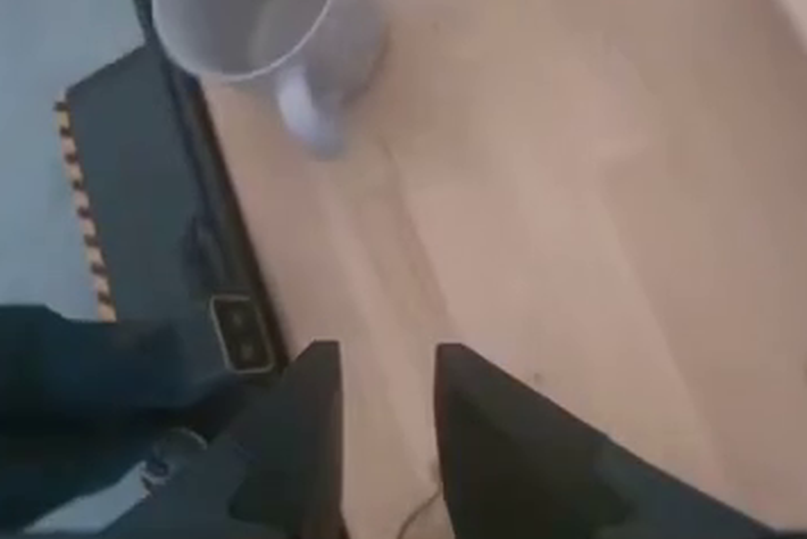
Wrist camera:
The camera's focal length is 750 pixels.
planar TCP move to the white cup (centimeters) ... 5.3 left, 3.9 up
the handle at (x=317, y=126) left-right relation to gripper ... left
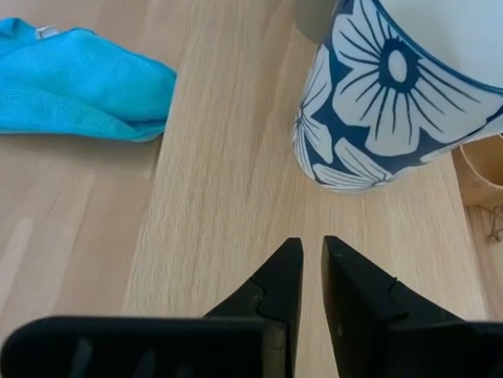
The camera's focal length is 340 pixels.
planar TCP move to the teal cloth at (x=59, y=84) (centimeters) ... 20.8 left, 4.4 up
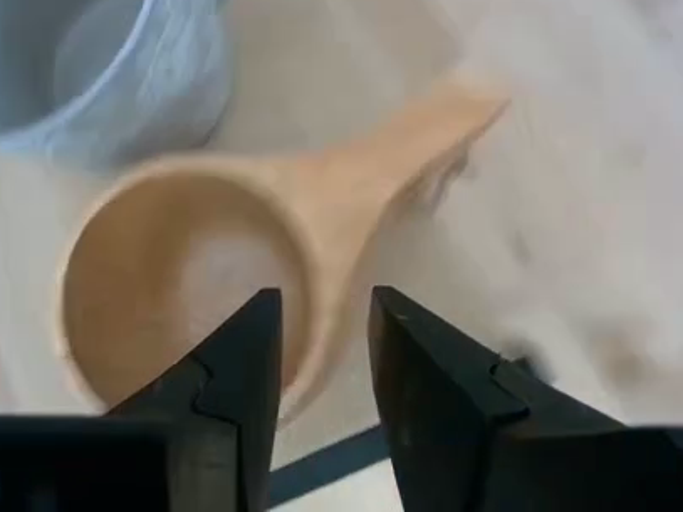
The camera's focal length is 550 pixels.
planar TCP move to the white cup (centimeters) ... 10.9 left, 5.0 up
